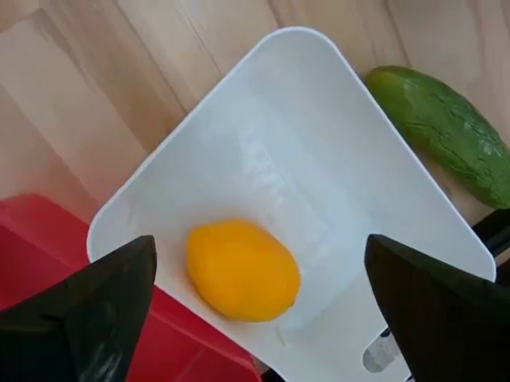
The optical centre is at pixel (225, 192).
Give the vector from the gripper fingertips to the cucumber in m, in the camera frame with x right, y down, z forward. (0.129, -0.054, 0.112)
